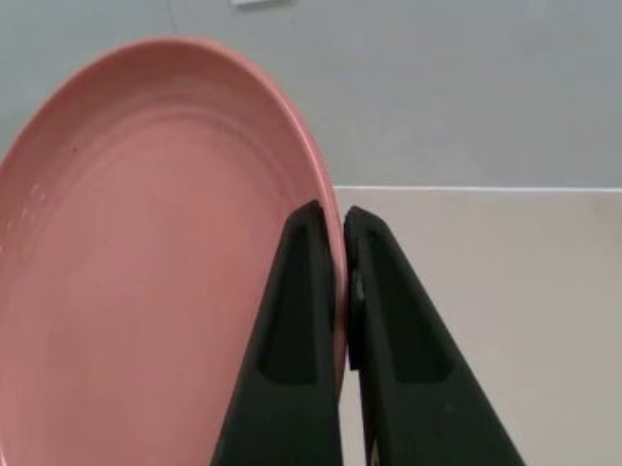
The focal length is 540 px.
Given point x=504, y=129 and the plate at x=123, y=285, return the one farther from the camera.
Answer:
Point x=504, y=129
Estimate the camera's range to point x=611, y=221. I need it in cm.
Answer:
About 58.9 centimetres
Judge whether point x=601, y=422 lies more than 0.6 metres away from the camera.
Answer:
No
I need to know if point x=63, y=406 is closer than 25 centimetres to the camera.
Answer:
Yes
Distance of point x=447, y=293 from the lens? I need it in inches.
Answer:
About 21.3 inches
